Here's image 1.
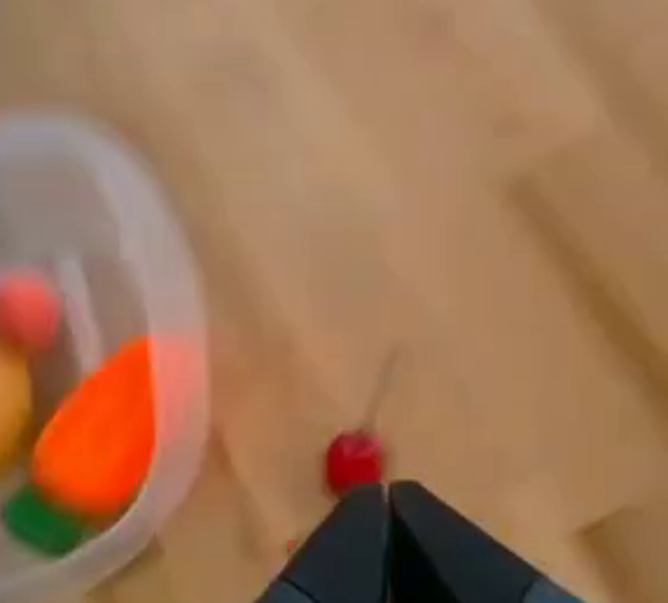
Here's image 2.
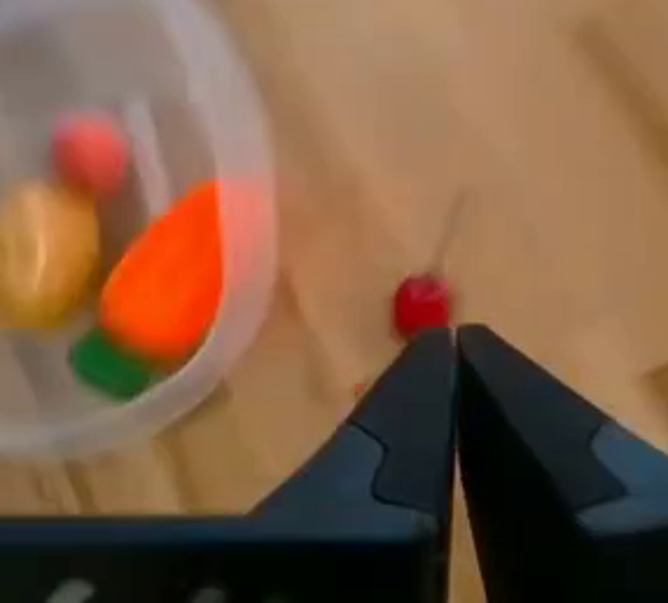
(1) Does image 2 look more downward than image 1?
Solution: yes
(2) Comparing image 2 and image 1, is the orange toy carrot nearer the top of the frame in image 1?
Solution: no
